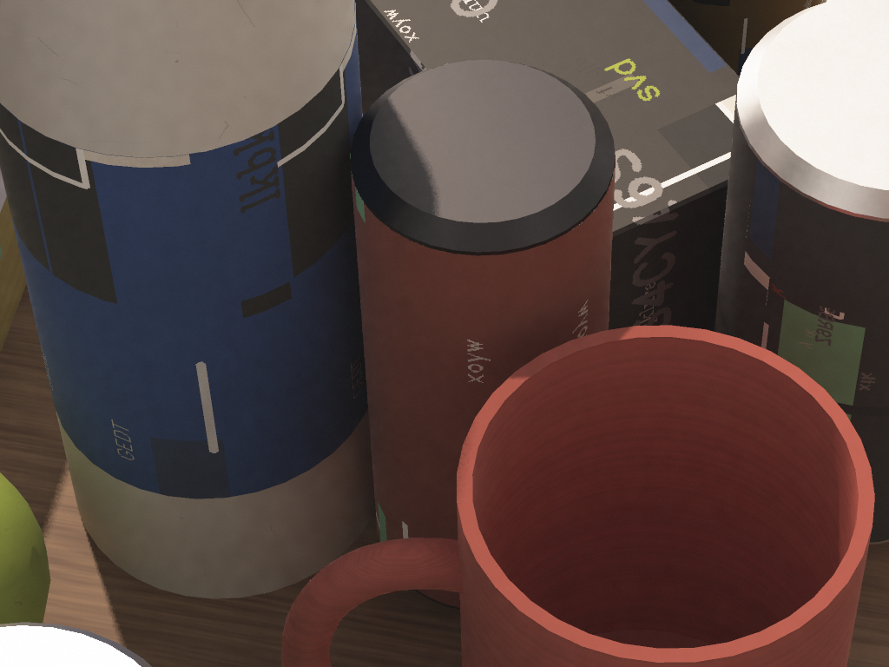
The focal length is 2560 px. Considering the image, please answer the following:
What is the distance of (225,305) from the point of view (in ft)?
1.709

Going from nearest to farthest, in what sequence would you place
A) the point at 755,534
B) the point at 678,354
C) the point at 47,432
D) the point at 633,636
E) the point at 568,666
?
the point at 568,666
the point at 678,354
the point at 755,534
the point at 633,636
the point at 47,432

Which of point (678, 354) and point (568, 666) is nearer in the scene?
point (568, 666)

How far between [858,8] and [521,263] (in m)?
0.105

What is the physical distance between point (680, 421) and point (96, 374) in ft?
0.408

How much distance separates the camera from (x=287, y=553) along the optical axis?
59.3cm

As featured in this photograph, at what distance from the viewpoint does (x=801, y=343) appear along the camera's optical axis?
1.813 ft

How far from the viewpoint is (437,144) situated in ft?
1.668

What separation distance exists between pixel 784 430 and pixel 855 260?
0.040 metres

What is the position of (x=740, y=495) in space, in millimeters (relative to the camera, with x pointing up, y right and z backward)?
(-34, 62, -538)

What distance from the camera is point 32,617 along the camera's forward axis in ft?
1.846

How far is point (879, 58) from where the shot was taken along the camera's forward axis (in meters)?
0.538

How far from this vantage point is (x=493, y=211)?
1.629 feet

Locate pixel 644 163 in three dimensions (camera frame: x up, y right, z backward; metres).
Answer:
(0.039, 0.046, -0.590)

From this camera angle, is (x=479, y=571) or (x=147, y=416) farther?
(x=147, y=416)

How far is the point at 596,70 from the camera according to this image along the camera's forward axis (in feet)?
2.001

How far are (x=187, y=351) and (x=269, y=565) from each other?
3.23 inches
